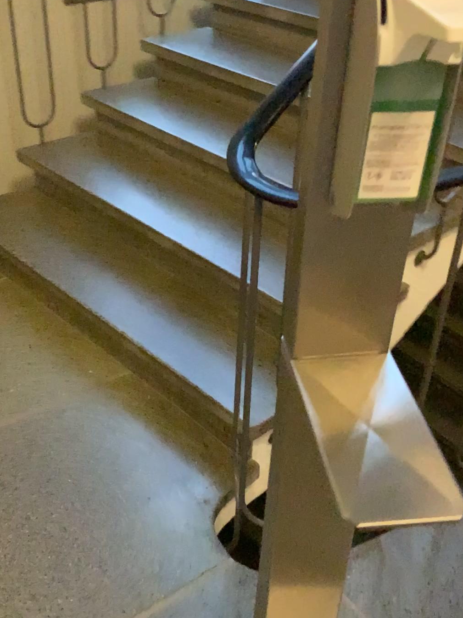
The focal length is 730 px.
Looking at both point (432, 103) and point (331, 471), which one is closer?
point (432, 103)

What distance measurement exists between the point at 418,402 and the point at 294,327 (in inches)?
38.8

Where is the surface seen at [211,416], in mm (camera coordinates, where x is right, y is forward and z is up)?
(-56, 2071, -305)

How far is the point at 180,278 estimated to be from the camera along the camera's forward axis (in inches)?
94.7

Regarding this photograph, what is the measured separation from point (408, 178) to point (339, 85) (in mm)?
122

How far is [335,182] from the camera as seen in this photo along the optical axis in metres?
0.77

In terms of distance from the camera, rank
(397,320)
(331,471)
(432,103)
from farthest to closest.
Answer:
1. (397,320)
2. (331,471)
3. (432,103)

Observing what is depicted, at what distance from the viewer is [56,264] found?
2573 mm

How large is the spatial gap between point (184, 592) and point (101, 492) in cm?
35

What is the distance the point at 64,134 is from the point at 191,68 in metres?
0.72

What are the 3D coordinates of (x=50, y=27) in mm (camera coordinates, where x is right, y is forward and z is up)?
(-769, 3049, 1193)

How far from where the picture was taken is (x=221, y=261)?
7.20 feet

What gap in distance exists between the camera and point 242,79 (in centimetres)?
275

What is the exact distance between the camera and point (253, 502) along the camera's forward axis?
70.2 inches

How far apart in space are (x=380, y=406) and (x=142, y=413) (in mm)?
1271

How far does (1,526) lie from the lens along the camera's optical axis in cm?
171

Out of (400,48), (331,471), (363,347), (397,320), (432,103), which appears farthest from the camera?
(397,320)

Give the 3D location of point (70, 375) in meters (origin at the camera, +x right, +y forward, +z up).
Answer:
(-0.49, 2.20, -0.20)

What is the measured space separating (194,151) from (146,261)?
456 mm

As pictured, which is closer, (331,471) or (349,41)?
(349,41)

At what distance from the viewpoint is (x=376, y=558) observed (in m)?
1.69

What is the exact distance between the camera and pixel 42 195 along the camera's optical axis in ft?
9.30
